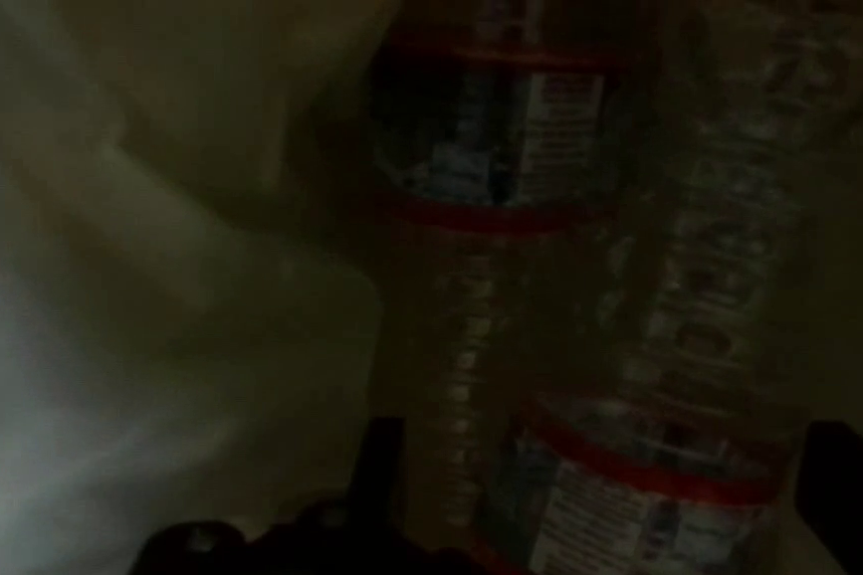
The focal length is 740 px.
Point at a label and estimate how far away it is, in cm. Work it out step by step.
Position in the image: (492, 124)
Edge pixels: (374, 133), (608, 147)
Size in pixels = √((608 - 374)² + (147 - 133)²) = 234 px
Actual size ≈ 4.7 cm
Distance from the camera = focal length × actual size / size in pixels = 740 × 4.7 / 234 = 14.9 cm
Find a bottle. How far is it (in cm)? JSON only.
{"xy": [649, 448], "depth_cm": 14.8}
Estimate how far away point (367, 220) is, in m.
0.154
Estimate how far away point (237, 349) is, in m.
0.144
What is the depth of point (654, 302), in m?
0.155
